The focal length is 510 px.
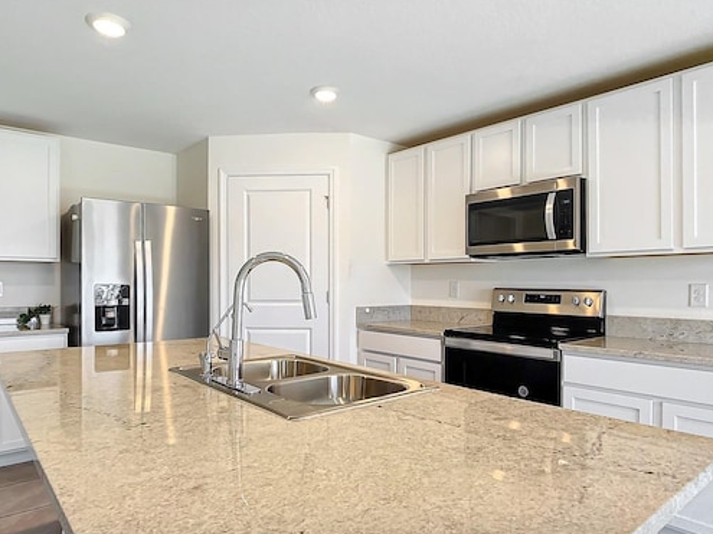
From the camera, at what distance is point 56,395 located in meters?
1.34

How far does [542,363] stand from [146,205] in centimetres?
265

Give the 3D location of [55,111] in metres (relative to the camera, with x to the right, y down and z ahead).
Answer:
(-1.90, -0.98, 3.18)

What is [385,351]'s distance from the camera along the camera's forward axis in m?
3.52

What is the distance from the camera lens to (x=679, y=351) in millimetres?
2265

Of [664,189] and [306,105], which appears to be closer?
[664,189]

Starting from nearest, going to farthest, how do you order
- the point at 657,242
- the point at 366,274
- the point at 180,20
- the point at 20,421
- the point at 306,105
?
the point at 20,421 < the point at 180,20 < the point at 657,242 < the point at 306,105 < the point at 366,274

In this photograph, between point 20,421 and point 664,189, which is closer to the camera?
point 20,421

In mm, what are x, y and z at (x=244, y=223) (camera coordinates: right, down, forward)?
(-816, -311, 3674)

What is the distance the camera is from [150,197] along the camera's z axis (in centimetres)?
419

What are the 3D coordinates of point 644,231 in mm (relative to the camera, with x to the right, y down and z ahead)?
(1387, -172, 2507)

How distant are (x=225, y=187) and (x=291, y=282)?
843 millimetres

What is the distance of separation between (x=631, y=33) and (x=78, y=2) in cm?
225

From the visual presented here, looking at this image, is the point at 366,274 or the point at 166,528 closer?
the point at 166,528

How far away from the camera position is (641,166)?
2517 millimetres

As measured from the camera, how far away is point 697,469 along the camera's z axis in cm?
86

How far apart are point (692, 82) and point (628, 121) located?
0.29 meters

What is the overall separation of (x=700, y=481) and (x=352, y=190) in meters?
3.06

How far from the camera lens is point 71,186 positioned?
378 centimetres

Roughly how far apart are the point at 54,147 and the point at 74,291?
0.99 m

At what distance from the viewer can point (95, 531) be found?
24.6 inches

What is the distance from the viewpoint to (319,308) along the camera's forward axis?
3662 millimetres

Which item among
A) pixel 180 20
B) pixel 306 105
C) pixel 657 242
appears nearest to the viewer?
pixel 180 20
